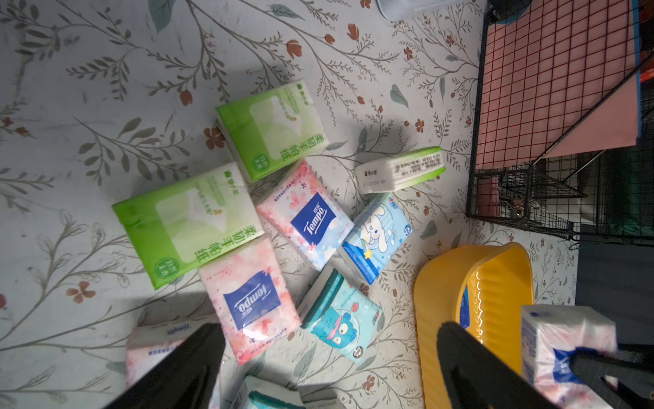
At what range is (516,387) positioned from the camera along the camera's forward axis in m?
0.062

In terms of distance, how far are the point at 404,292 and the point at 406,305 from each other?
1.5 cm

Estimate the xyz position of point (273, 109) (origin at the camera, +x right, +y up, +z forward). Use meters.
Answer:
(-0.040, 0.066, 0.170)

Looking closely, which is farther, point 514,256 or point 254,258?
point 514,256

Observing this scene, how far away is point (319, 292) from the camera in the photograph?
0.200 metres

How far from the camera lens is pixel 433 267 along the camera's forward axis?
0.263 m

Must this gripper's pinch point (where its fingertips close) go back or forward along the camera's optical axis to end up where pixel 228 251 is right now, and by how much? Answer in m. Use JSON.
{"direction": "forward", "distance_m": 0.061}

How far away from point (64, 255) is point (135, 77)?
0.114 meters

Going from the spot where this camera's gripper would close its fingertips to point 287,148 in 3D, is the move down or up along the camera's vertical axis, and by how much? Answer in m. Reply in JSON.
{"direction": "up", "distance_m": 0.091}

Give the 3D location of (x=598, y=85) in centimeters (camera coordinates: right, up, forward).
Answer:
(28.1, 11.5, 23.5)

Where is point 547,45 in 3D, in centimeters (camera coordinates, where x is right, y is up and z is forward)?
(27.0, 18.3, 27.9)

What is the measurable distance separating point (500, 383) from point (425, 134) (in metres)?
0.275

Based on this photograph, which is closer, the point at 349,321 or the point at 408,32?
the point at 349,321

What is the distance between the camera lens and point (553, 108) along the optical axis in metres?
0.265

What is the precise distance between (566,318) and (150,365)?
0.290m

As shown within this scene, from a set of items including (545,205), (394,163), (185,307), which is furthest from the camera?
(545,205)

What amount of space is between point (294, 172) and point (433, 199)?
20.6cm

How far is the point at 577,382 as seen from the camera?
0.580 feet

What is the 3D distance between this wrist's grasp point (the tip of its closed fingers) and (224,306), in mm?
92

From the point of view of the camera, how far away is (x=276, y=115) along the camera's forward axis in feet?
0.563

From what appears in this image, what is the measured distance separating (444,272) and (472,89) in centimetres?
26.6

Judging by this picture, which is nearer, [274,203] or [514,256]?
[274,203]

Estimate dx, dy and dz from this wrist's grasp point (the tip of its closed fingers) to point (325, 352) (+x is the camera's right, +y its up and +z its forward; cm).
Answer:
(-0.1, -8.6, 13.0)

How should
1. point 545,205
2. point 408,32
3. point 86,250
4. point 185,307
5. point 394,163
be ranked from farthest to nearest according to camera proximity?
point 545,205 > point 408,32 > point 394,163 > point 185,307 > point 86,250

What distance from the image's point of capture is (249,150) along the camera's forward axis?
6.43 inches

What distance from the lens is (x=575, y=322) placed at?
6.71 inches

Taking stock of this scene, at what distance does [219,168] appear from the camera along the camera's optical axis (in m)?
0.154
